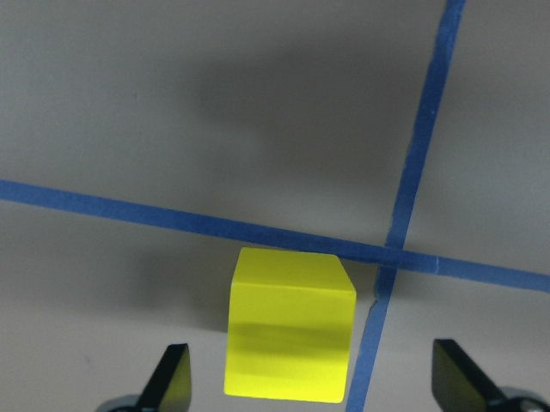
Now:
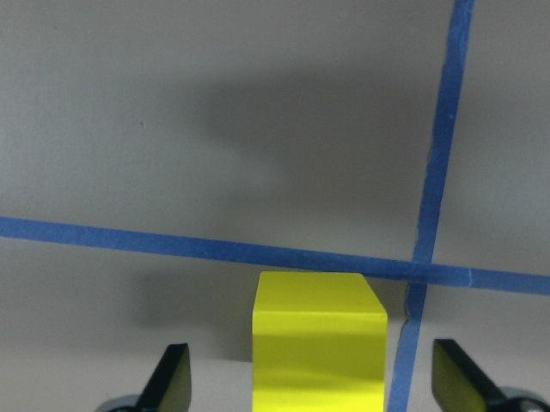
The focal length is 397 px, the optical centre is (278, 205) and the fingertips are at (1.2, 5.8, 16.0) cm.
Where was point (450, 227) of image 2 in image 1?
[423, 216]
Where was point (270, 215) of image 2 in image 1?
[254, 194]
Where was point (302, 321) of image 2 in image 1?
[277, 295]
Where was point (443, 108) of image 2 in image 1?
[426, 103]
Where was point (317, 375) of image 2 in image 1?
[287, 344]
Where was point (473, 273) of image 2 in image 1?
[441, 261]
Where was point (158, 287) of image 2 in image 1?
[143, 257]
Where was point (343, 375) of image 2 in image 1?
[311, 346]
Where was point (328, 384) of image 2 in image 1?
[297, 352]
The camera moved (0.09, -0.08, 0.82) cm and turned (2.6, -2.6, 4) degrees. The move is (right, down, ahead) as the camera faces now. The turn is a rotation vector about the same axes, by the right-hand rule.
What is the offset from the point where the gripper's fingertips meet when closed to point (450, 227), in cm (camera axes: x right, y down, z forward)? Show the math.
In image 1: (423, 216)
Lens distortion: small
With the camera's turn undone = (423, 216) rotated by (-2.6, 2.6, -4) degrees = (445, 223)
Disparity in x = 445 - 450 = -5 px, too small to triangulate
Depth by eye ≈ 19.4 cm
Right of the camera = (x - centre x) * depth / focal length = (450 - 278) * 19.4 / 397 = 8.4 cm
Down from the camera = (y - centre y) * depth / focal length = (227 - 205) * 19.4 / 397 = 1.1 cm
From the fingertips = (right, down, depth) - fingertips = (8.4, 1.1, 19.4) - (1.2, 5.8, 16.0) = (7.2, -4.7, 3.4) cm
Between the fingers? no
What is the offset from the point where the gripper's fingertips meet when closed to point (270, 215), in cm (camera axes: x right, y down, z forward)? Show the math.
In image 1: (254, 194)
Lens distortion: small
With the camera's turn undone = (254, 194) rotated by (-2.6, 2.6, -4) degrees = (272, 213)
Disparity in x = 272 - 270 = 2 px, too small to triangulate
Depth by eye ≈ 19.4 cm
Right of the camera = (x - centre x) * depth / focal length = (270 - 278) * 19.4 / 397 = -0.4 cm
Down from the camera = (y - centre y) * depth / focal length = (215 - 205) * 19.4 / 397 = 0.5 cm
From the fingertips = (right, down, depth) - fingertips = (-0.4, 0.5, 19.4) - (1.2, 5.8, 16.0) = (-1.6, -5.3, 3.4) cm
Between the fingers? no
